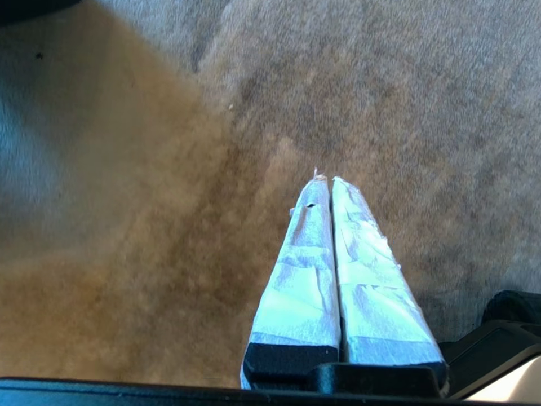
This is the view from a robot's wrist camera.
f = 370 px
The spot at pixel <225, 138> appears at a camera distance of 55.2 centimetres.
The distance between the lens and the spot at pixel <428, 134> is 53.5 centimetres.
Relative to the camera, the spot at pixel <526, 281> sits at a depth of 53.7 centimetres.
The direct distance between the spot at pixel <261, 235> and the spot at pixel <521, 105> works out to 44.1 centimetres.
